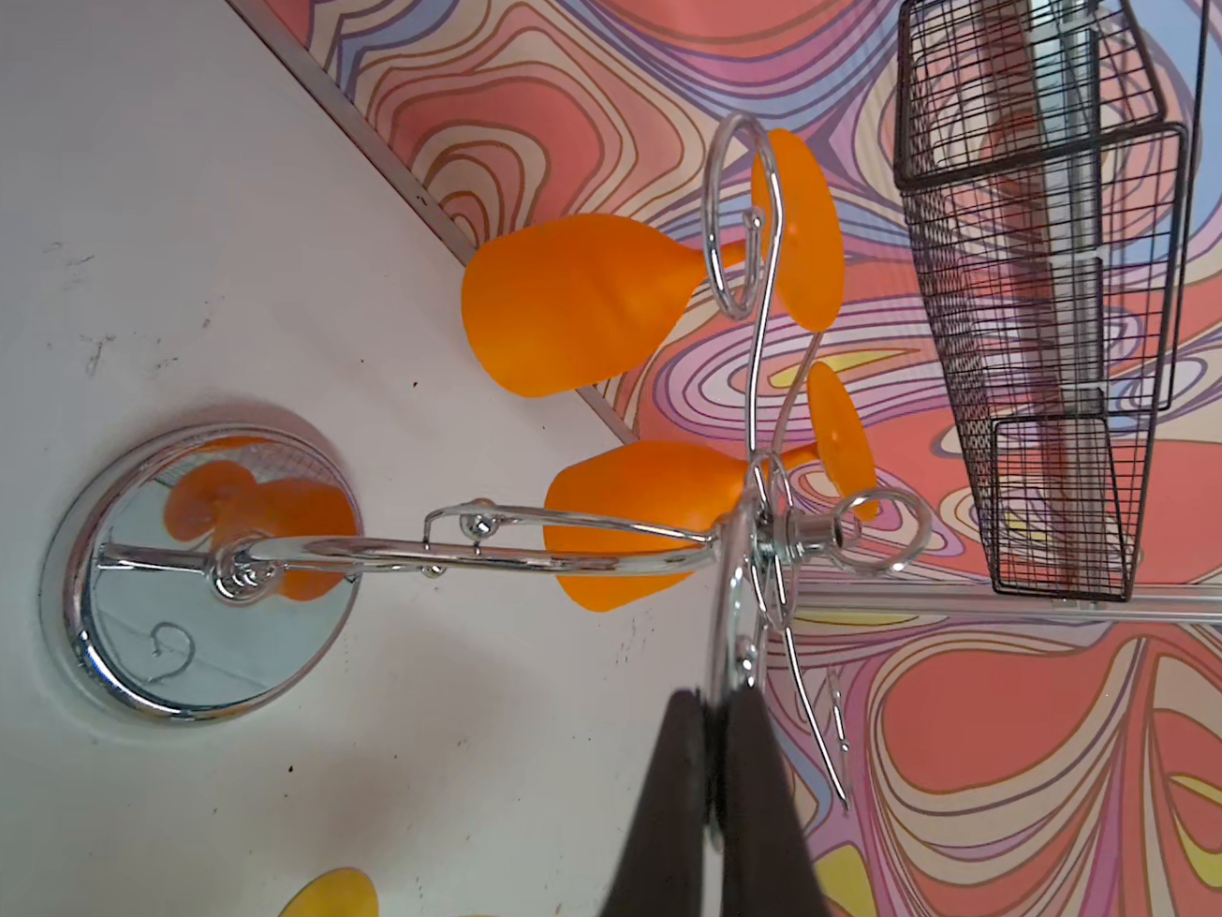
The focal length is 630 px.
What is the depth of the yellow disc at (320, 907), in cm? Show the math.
Physical span ≈ 5.6 cm
Opposite edges: (286, 907), (377, 907)
Span in pixels = 377 − 286 = 91 px
Distance = focal length × physical span ÷ span in pixels = 630 × 5.6 ÷ 91 = 38.8 cm
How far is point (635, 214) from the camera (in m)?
0.519
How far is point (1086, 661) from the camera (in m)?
0.788
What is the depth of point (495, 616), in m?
0.513
